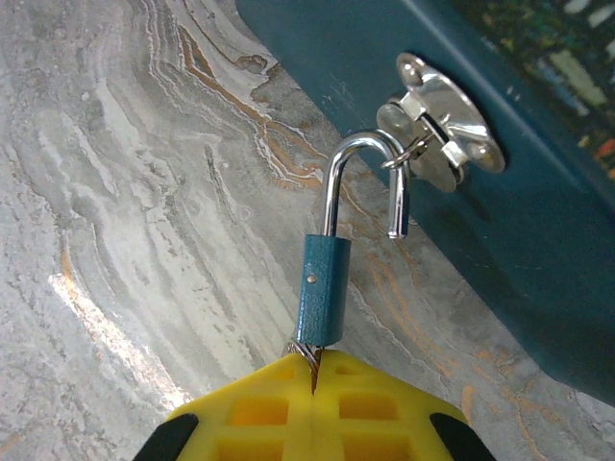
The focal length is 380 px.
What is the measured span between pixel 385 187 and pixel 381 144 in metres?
0.042

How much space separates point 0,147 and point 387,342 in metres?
0.141

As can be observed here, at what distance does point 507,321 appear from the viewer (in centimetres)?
10.9

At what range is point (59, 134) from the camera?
0.403 feet

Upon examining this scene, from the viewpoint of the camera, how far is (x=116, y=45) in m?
0.125

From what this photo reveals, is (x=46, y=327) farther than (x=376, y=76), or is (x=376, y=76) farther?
(x=46, y=327)

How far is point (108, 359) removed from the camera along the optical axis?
4.58 inches

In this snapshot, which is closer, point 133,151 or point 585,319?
point 585,319

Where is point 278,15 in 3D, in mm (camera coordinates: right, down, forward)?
(-8, -58, 100)

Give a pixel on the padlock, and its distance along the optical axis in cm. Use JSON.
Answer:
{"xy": [322, 289], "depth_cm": 8.2}

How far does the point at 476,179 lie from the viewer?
0.074 m

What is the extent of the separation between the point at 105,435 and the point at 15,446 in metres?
0.027

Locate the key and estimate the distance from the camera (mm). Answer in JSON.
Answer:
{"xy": [305, 352], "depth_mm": 85}

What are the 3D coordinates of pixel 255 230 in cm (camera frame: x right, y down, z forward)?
(-1.7, 0.0, 11.9)

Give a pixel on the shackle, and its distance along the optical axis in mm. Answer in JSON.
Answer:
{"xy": [332, 197], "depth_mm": 85}

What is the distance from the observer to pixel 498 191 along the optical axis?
0.070 meters

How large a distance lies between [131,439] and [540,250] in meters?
0.123

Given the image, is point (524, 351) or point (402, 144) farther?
point (524, 351)

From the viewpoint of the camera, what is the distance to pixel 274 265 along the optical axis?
11.8 cm

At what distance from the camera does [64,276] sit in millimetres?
119
